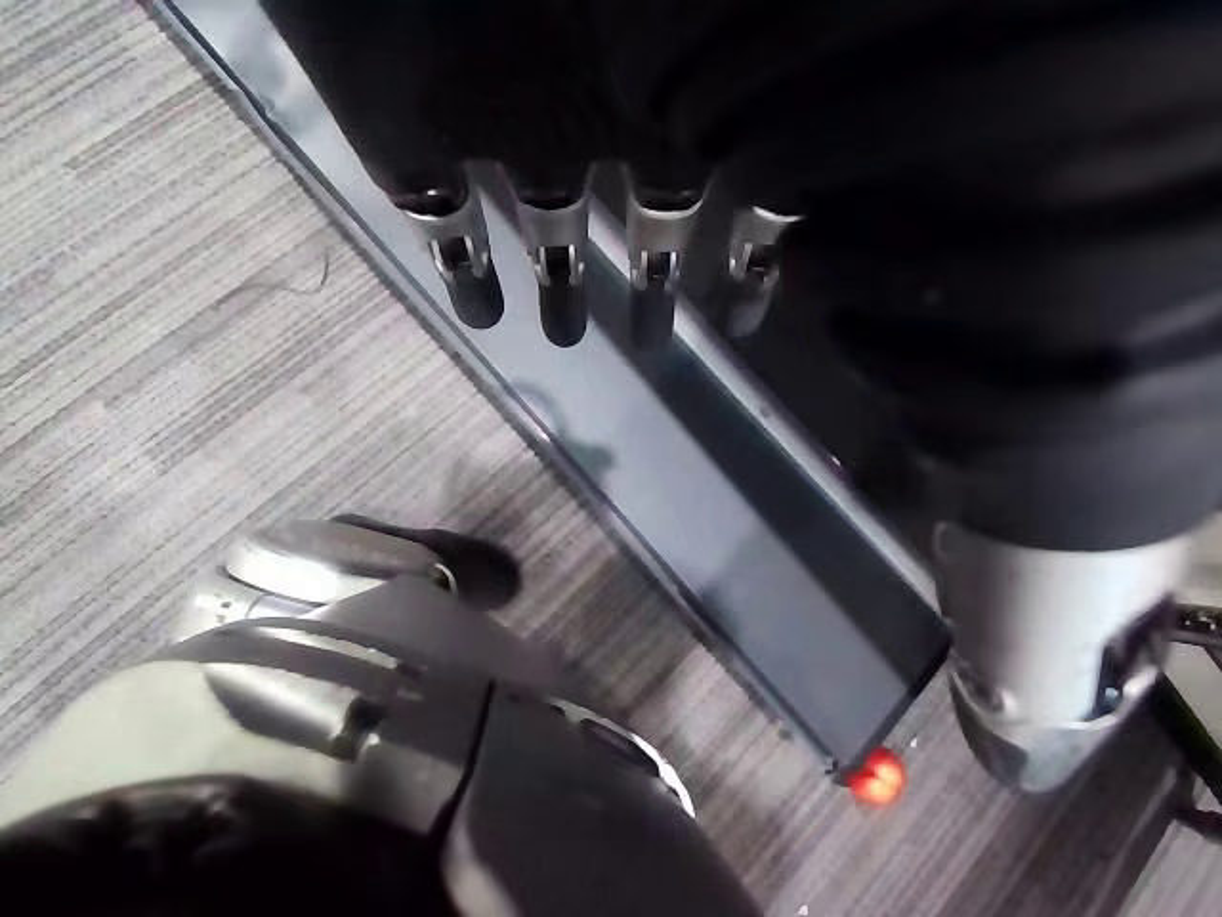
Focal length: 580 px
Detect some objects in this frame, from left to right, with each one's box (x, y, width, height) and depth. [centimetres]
gray metal tray: [153, 0, 794, 772], 46.8 cm
small red ball: [848, 749, 59, 59], 54.5 cm

